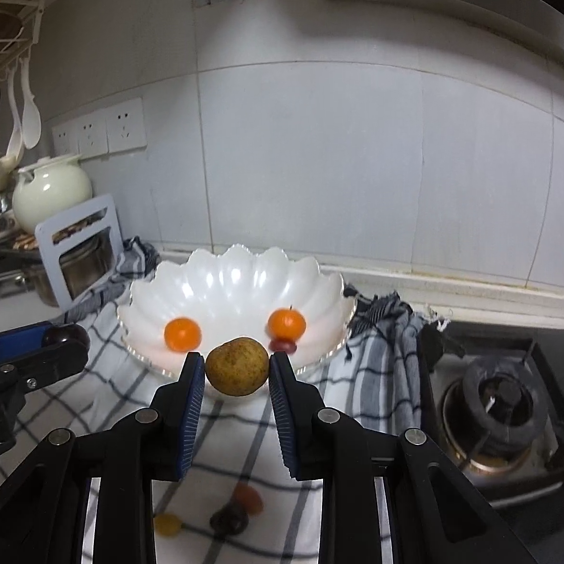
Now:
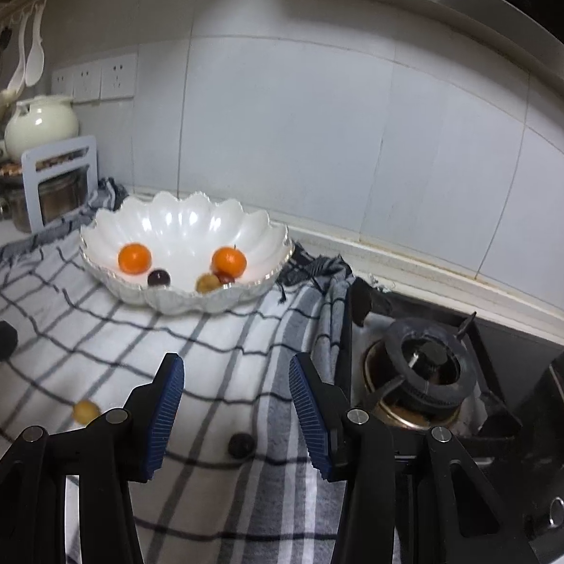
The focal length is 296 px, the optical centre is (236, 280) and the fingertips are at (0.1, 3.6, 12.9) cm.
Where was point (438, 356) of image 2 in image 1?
[513, 395]
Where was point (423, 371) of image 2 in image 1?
[499, 413]
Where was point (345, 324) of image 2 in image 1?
[422, 381]
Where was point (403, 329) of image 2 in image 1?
[477, 373]
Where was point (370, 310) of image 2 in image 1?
[441, 356]
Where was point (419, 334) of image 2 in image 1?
[491, 373]
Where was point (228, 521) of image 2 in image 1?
out of view
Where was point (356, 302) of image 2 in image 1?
[428, 351]
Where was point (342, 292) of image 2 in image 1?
[412, 343]
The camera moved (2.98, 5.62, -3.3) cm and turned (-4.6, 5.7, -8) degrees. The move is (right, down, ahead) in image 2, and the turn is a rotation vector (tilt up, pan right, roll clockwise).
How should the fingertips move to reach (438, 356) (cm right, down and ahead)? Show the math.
Match in image 1: (513, 395)
Lens distortion: too large to triangulate
Depth by eye: about 24.4 cm
Right of the camera: about 20.7 cm
Down from the camera: about 7.8 cm
Offset = (right, down, depth) - fingertips = (20.7, 7.8, 24.4) - (0.1, 3.6, 12.9) = (20.6, 4.2, 11.5) cm
Between the fingers? no
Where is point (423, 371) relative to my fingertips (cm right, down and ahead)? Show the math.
Match in image 1: (499, 413)
Lens distortion: too large to triangulate
Depth by eye: about 24.6 cm
Right of the camera: about 19.0 cm
Down from the camera: about 9.3 cm
Offset = (right, down, depth) - fingertips = (19.0, 9.3, 24.6) - (0.1, 3.6, 12.9) = (18.9, 5.7, 11.7) cm
Between the fingers? no
